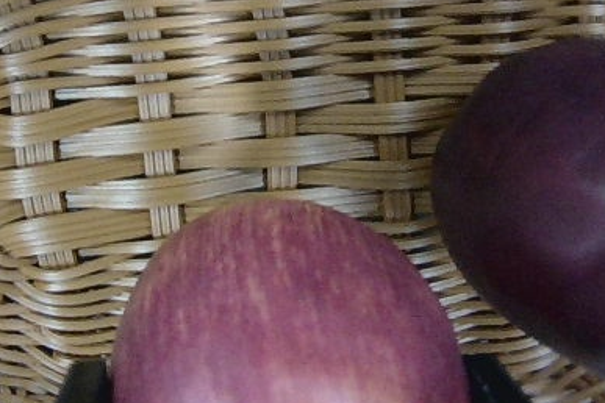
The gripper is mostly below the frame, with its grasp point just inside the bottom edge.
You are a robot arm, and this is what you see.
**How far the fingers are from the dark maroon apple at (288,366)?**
It's 5.1cm.

